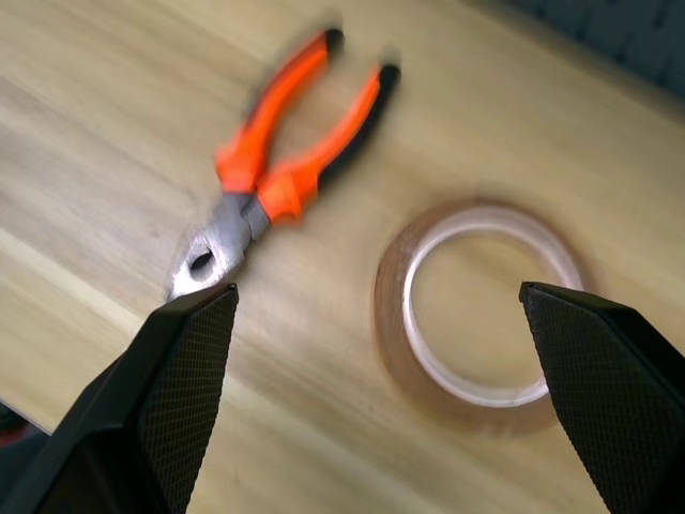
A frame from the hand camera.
In this image, the depth of the tape at 482,305 is roughly 7.8 inches.
The actual distance between point 408,369 and the tape at 482,305 is close to 1.8 inches.
Seen from the camera, point 180,351 lies at a depth of 2.7 inches.
The z-distance from the camera to point 153,114 is 7.9 inches.
Along the camera's viewing axis, point 624,291 is 8.1 inches out.
Measured from the camera, point 486,235 is 8.1 inches away.
